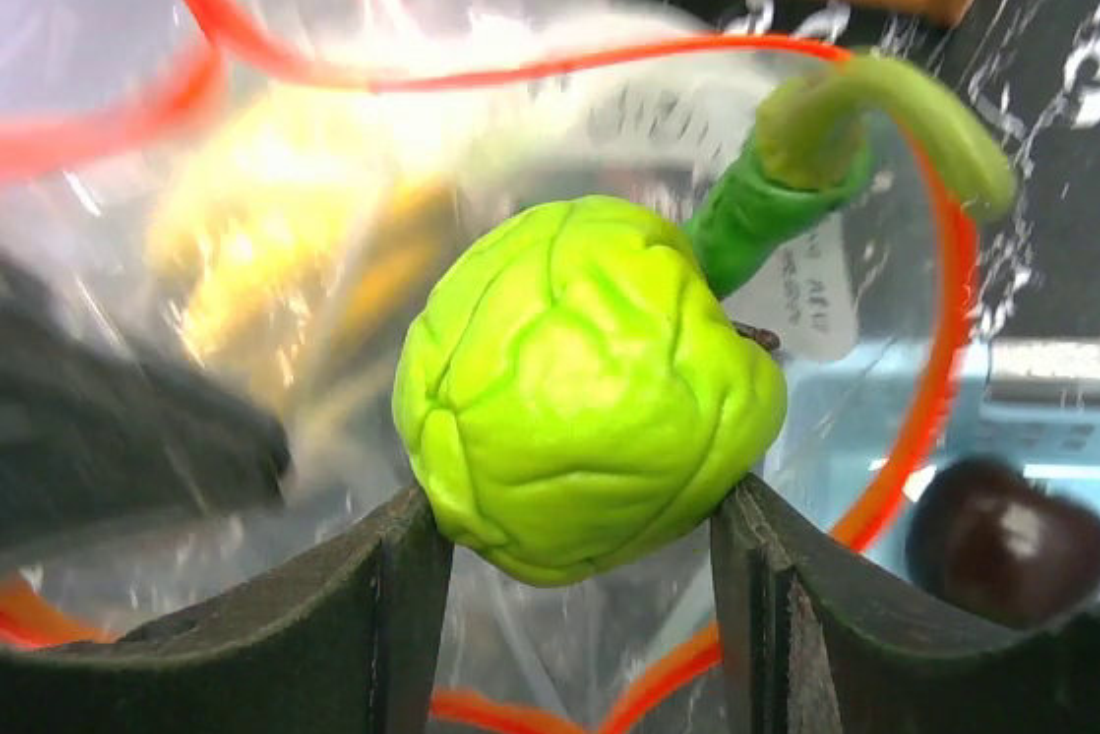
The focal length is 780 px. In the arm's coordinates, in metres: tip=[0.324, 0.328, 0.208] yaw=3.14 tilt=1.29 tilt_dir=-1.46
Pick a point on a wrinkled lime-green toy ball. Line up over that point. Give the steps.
Wrinkled lime-green toy ball: pixel (583, 410)
Where the gripper would land: (589, 486)
Offset right in the image ≈ 0.015 m
Offset up in the image ≈ -0.001 m
Image right, in the arm's axes = (cos(yaw), sin(yaw)) = (cos(3.14), sin(3.14)) = (-1.000, 0.002)
Image up, in the arm's axes = (-sin(yaw), cos(yaw)) = (-0.002, -1.000)
Move = offset right × image right + offset up × image up = 0.015 × (-1.000, 0.002) + (-0.001) × (-0.002, -1.000) = (-0.015, 0.001) m
Target = tip + move = (0.324, 0.328) + (-0.015, 0.001) = (0.309, 0.329) m
Distance to move = √((-0.015)² + 0.001²) = 0.015 m
Already lined up (within 0.02 m)? 0.015 < 0.02, so yes
